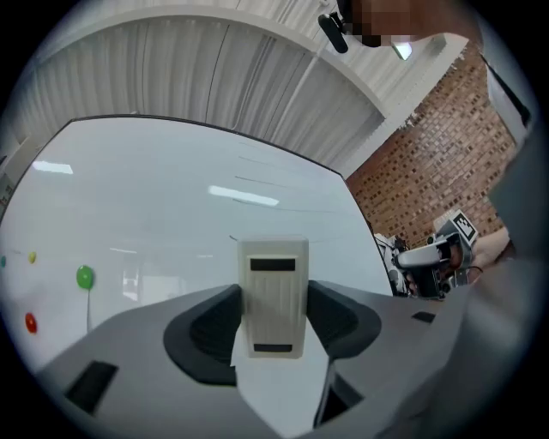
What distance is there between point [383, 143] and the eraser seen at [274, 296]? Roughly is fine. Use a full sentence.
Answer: The distance from point [383, 143] to the eraser seen at [274, 296] is 2.38 metres.
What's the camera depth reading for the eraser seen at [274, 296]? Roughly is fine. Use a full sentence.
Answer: The distance from the camera to the eraser seen at [274, 296] is 0.10 metres.
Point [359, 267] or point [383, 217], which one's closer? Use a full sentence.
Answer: In this photo, of point [383, 217] and point [359, 267], the one closer to the camera is point [359, 267].
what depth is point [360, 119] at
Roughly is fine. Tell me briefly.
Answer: The camera is separated from point [360, 119] by 1.53 metres.
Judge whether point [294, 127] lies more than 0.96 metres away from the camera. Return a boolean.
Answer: true
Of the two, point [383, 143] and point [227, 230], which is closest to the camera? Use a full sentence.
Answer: Checking point [383, 143] against point [227, 230], the one with less depth is point [227, 230].
